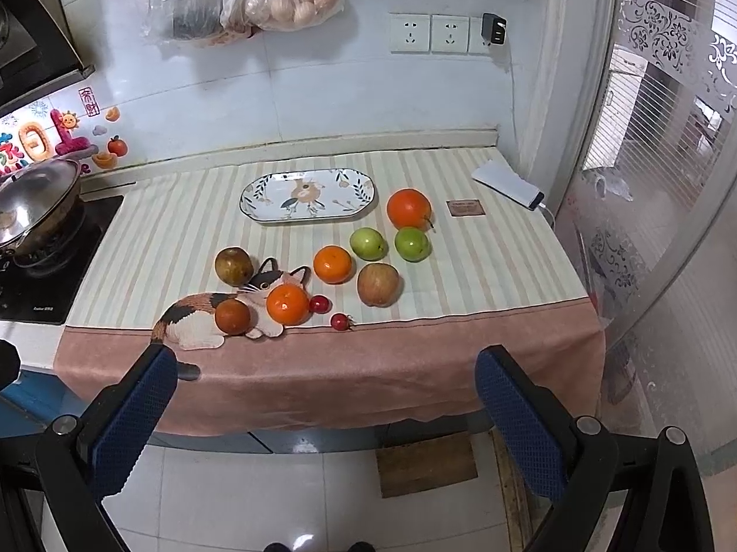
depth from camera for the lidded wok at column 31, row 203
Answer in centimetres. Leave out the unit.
59.2
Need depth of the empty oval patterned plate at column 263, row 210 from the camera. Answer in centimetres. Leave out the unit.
74.8
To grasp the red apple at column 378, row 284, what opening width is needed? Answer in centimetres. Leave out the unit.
7.4
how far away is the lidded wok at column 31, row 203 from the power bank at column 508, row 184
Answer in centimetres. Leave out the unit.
105.2
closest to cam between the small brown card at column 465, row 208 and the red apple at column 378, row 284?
red apple
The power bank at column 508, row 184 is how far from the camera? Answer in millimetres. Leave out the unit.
734
